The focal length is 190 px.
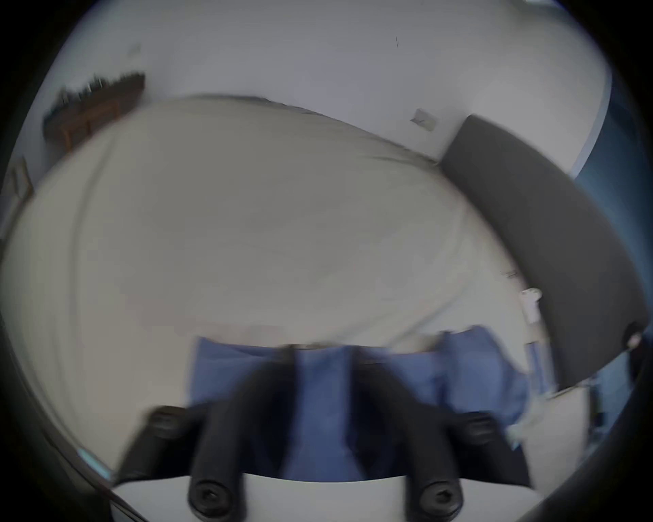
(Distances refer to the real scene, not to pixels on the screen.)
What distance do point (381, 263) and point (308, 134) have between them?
59.8cm

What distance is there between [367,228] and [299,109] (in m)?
1.05

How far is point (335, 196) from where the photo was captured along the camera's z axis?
1.280 feet

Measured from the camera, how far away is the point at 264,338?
7.17 inches

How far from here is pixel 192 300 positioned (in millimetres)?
178

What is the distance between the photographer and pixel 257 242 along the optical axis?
25.4cm

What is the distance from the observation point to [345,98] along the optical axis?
871mm

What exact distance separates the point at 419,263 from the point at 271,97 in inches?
48.00

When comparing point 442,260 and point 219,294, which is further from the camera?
point 442,260

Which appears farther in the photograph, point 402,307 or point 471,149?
point 471,149

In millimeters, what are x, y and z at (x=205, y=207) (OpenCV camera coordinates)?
(-193, -87, 260)

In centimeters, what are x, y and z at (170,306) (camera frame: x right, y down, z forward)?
(-17.2, 4.9, 16.3)

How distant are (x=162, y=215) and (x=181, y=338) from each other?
0.649 ft

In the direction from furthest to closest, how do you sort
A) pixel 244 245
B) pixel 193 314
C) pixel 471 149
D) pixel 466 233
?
1. pixel 471 149
2. pixel 466 233
3. pixel 244 245
4. pixel 193 314

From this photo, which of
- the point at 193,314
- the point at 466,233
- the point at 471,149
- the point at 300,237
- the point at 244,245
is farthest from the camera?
the point at 471,149

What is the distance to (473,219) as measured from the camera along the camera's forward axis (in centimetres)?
69.4

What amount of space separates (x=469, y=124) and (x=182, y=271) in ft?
5.12

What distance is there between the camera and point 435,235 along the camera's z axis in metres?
0.43

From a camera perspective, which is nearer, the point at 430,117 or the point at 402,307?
the point at 402,307

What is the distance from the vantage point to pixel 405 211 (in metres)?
0.46

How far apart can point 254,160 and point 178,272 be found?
0.32 m

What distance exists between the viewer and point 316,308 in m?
0.22

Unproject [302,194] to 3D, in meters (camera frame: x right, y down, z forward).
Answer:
(-0.047, -0.129, 0.355)
